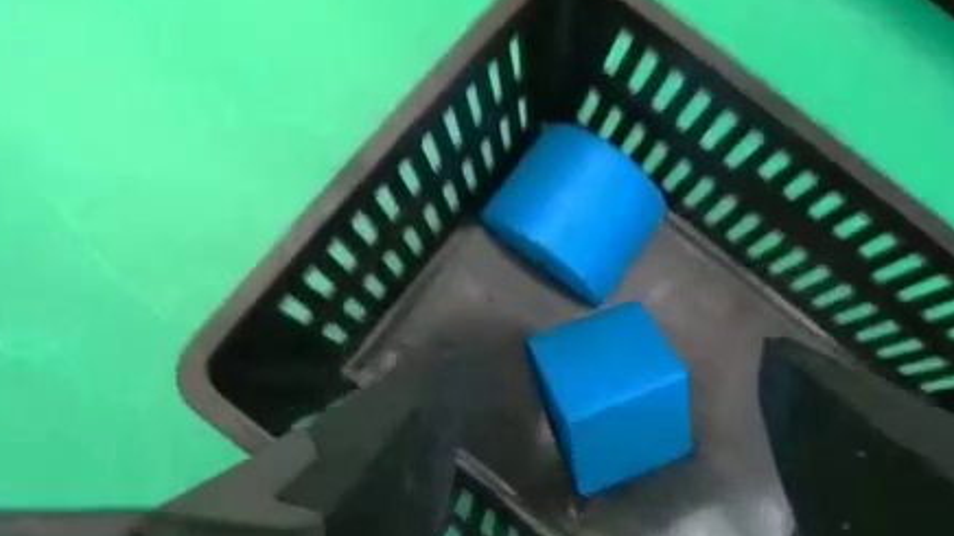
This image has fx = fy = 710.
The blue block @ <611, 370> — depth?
About 160 mm from the camera.
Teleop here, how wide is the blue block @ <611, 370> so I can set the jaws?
32 mm, roughly.
